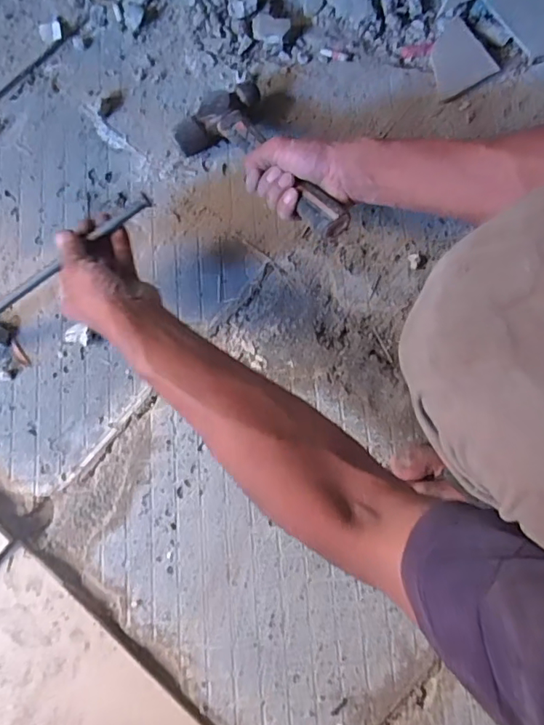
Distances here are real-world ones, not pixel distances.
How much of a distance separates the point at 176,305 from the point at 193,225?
0.10 meters

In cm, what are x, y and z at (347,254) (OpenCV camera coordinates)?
(8.9, -12.8, 58.9)

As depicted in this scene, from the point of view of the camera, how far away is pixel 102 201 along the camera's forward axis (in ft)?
1.96

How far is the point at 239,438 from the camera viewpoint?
36.9 cm

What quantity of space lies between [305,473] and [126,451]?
0.906 ft

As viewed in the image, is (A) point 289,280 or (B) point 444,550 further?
(A) point 289,280

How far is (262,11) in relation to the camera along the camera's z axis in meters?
0.62

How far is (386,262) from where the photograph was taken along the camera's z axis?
0.59m

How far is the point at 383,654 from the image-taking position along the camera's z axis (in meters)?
0.54

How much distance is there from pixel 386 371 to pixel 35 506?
0.40 metres

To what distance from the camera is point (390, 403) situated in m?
0.57

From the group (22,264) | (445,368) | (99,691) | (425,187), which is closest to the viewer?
(445,368)

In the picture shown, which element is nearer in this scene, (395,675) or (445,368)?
(445,368)

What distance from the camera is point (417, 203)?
46.4 cm

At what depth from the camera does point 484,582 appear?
23.1 centimetres

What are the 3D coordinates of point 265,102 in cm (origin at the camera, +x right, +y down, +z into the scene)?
(-0.8, -32.5, 60.8)

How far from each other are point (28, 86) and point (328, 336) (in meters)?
0.49

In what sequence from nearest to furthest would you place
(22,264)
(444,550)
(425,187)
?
(444,550)
(425,187)
(22,264)

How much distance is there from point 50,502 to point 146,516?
106 mm

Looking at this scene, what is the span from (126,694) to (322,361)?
14.76 inches

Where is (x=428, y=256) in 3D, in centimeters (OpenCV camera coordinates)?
(18.3, -12.5, 58.3)

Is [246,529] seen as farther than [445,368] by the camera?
Yes

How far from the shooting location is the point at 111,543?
551 mm
